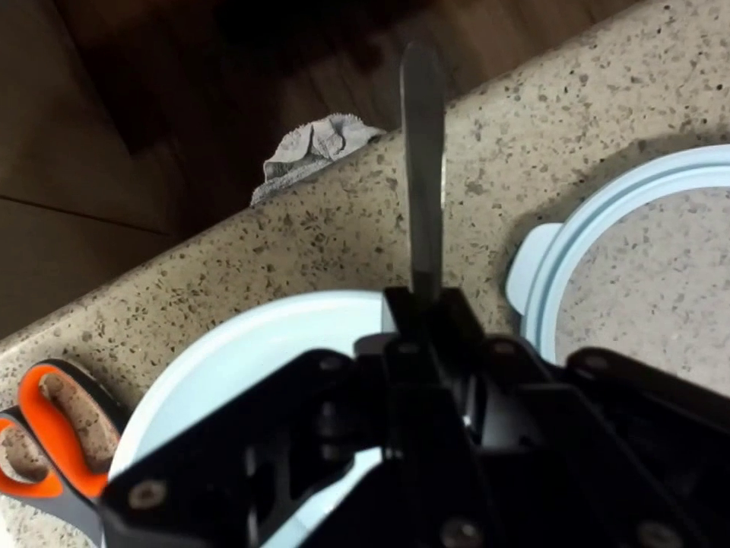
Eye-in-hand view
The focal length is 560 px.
Operator: I want the one farther from the camera, point (166,30) or point (588,103).
Robot: Point (166,30)
Operator: Along the viewing direction, how far away is point (520,248)? Roughly is fine. Don't use digits.
Robot: Twenty-seven centimetres
Operator: Between point (303,116) and point (121,257), which is at greater depth?
Robot: Point (303,116)
Operator: Along the viewing direction, how far away is point (509,227)? Roughly is fine. Don't use digits.
Robot: Twenty-eight centimetres
Operator: Between point (588,103) and point (520,248), what's the distance? Roughly is fine. Don't use digits.
Robot: Eight centimetres
Operator: Could you estimate how far point (674,33) is from the camera? Roughly is fine. Don't use digits.
Robot: Twenty-eight centimetres
